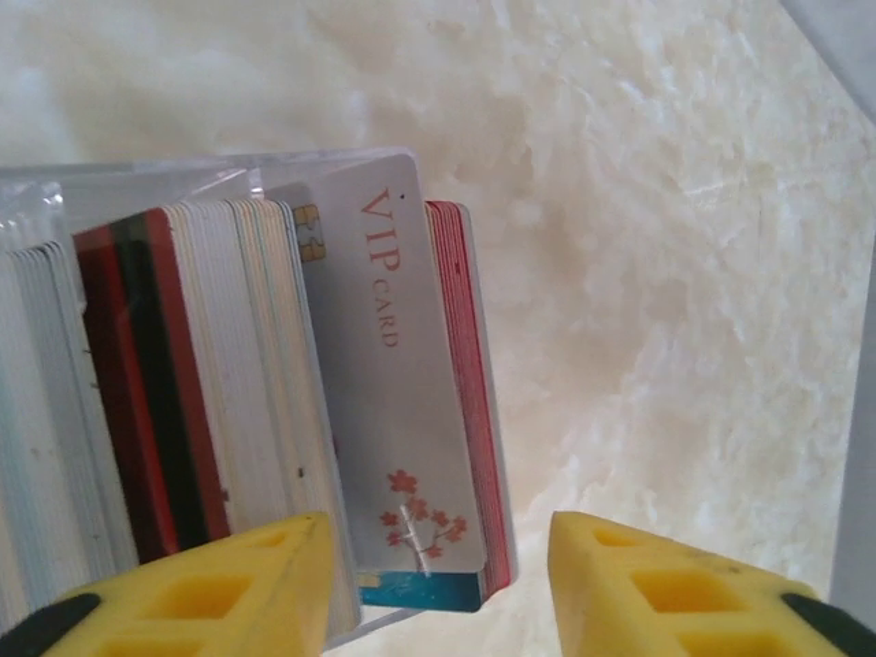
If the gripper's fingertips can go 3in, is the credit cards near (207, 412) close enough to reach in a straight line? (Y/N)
Y
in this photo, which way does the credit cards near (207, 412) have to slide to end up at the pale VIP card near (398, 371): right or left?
right
